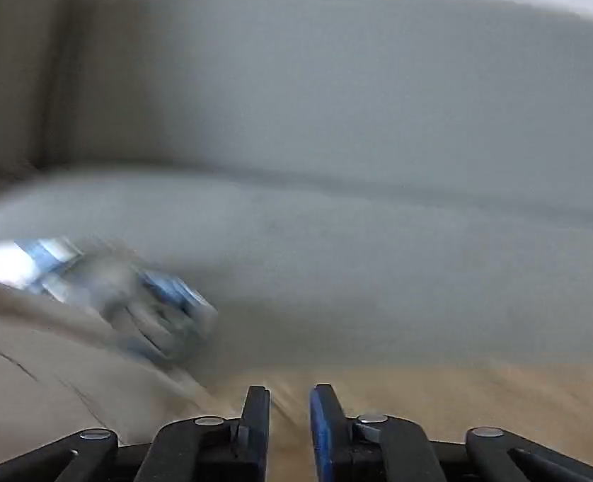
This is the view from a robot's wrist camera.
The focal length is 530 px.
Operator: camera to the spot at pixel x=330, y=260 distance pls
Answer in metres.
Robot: Roughly 0.444 m from the viewpoint.
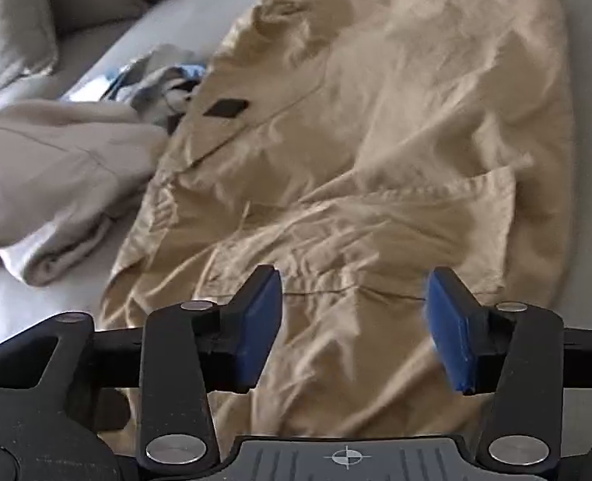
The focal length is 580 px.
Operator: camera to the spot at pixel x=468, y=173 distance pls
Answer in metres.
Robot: Roughly 0.246 m from the viewpoint.
